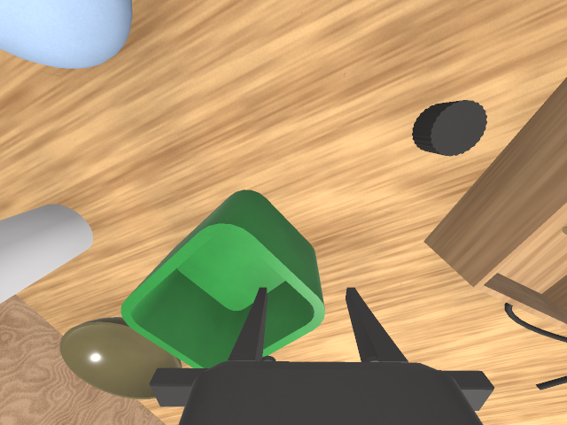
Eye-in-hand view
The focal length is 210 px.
1. the depth at the bowl at (114, 357)? Don't use digits.
Twenty-two centimetres
2. How far back from the cap at (450, 127) is the bin at (229, 284) along the optical axis? Don't use digits.
Seven centimetres
3. between the spot at pixel (323, 34) and the spot at pixel (423, 317) which is further from camera
The spot at pixel (423, 317)
4. Farther one, the spot at pixel (181, 272) or the spot at pixel (233, 155)?
The spot at pixel (181, 272)
